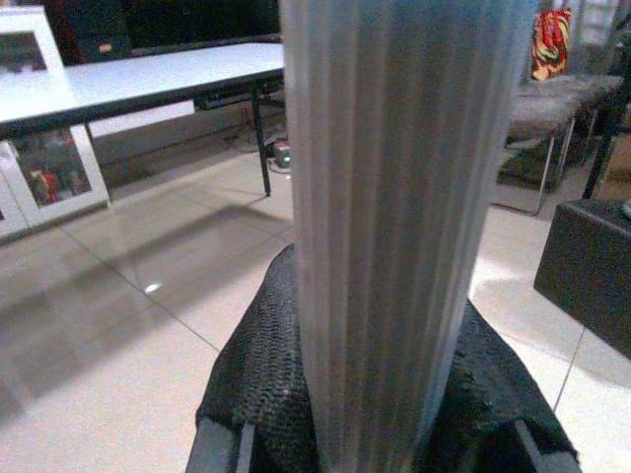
What's the camera's distance to the spot at x=570, y=356? Answer: about 1020 millimeters
Is the spot at x=397, y=106 or the spot at x=560, y=308 the nearer one? Answer: the spot at x=397, y=106
Can you tell how far the spot at x=278, y=345 is from the camera? Answer: about 61 millimeters
What's the range from the camera to the spot at x=419, y=440? Answer: about 61 millimeters
Depth estimate for the spot at x=10, y=380, please. Answer: about 1029 millimeters
Tell me how far into the scene the spot at x=590, y=341 sits, measured from the camera. Answer: about 1055 millimeters
What is the Euclidean distance between the spot at x=278, y=345 and the spot at x=570, y=356? Answer: about 1188 millimeters
